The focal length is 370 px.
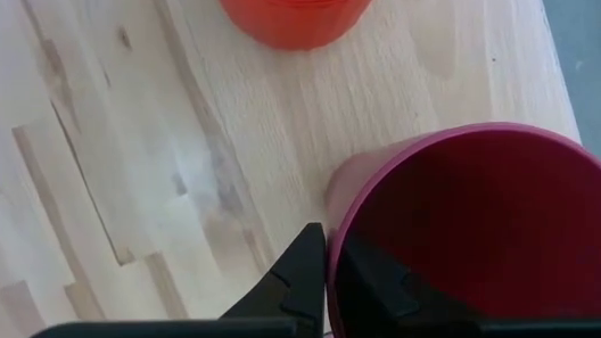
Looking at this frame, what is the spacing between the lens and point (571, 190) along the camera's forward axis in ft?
0.350

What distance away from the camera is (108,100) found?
34.6cm

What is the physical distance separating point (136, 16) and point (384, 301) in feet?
1.191

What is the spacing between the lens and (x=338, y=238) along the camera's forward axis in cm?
8.8

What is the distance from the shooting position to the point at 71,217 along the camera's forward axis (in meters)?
0.350

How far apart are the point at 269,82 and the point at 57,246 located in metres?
0.285

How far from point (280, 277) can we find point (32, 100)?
37.3 centimetres

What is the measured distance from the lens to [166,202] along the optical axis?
0.355 m

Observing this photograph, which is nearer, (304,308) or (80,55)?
(304,308)

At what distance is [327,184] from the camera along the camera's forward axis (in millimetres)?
211

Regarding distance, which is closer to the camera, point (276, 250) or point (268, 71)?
point (268, 71)

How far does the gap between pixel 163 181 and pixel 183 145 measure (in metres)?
0.040

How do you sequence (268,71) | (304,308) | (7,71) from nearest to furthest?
(304,308) → (268,71) → (7,71)

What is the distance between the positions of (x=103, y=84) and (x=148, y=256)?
0.549 ft

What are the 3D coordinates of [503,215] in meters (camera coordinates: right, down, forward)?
(0.072, 0.017, 0.131)

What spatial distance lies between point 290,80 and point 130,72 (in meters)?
0.210

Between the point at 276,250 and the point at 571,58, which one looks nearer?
the point at 276,250

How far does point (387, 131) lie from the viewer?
21.3 centimetres

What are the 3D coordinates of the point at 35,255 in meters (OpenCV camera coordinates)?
(-0.252, 0.083, 0.349)

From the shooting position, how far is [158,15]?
0.345m

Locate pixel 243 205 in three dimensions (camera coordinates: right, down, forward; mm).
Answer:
(-56, 35, 359)

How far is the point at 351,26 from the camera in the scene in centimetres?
19.0

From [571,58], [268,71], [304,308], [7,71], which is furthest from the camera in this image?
[571,58]
